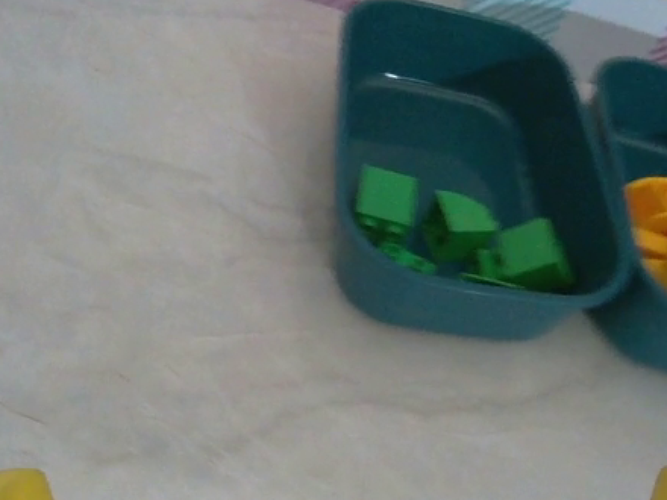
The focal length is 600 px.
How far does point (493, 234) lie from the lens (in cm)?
35.2

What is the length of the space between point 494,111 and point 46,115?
319 millimetres

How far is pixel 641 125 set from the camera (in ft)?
1.57

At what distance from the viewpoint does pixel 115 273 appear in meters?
0.32

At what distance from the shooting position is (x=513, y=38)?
43.1 centimetres

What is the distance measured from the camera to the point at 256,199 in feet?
1.22

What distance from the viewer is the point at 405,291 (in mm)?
290

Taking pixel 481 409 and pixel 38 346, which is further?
pixel 481 409

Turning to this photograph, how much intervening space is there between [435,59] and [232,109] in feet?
0.51

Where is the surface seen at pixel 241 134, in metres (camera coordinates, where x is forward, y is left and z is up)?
(0.403, 0.061, 0.077)

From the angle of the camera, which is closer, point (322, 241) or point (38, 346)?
point (38, 346)

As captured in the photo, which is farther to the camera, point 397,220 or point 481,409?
point 397,220

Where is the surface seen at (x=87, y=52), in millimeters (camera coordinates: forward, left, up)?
(420, 170, 137)

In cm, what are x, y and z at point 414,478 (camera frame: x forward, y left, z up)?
(28.6, -4.0, -11.2)

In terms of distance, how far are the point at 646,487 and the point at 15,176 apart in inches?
15.38

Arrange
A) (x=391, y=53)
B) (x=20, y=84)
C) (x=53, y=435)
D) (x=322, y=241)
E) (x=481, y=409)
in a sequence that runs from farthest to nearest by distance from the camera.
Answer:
1. (x=391, y=53)
2. (x=20, y=84)
3. (x=322, y=241)
4. (x=481, y=409)
5. (x=53, y=435)

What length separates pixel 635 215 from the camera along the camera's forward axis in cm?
39.3

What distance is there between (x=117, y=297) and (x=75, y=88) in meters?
0.17

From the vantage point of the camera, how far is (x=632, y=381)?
0.35 metres

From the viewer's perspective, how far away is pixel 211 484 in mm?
266

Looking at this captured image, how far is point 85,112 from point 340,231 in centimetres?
19.9

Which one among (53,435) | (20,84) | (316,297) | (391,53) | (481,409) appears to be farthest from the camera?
(391,53)

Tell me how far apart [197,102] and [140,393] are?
0.696ft
